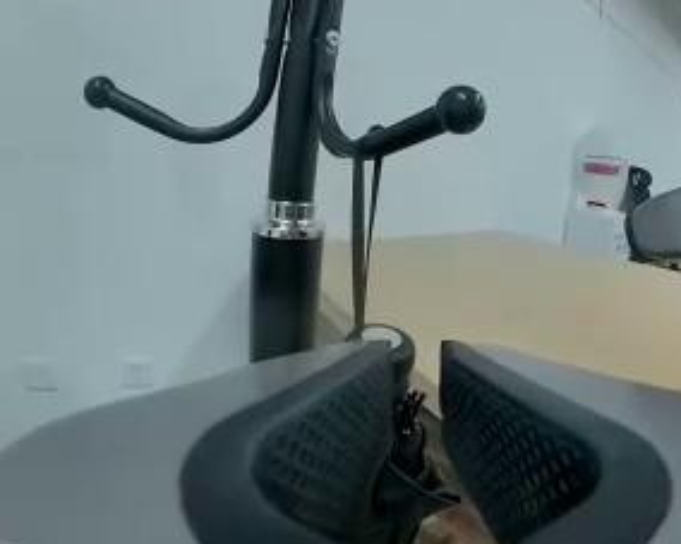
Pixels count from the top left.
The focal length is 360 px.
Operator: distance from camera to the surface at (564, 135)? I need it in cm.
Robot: 172.4 centimeters
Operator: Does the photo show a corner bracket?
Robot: no
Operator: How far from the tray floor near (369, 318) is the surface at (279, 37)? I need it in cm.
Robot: not in view
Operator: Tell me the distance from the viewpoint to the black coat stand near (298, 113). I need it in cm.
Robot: 21.4 centimeters
